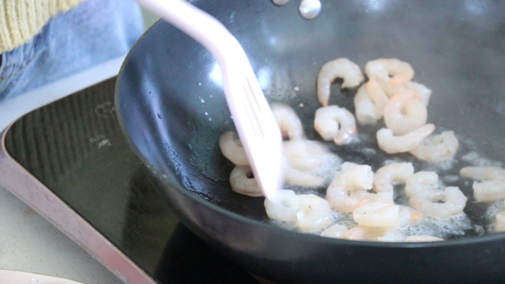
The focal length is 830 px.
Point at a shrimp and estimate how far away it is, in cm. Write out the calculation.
Location: (300, 210)
Edges: (265, 203), (330, 217)
Span in the image = √((330 - 265)² + (217 - 203)²) = 66 px
Physical span ≈ 5.0 cm
Depth = focal length · physical span / span in the image = 830 · 5.0 / 66 = 62.9 cm
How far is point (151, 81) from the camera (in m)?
0.66
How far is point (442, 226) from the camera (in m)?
0.64
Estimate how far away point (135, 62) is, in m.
0.64
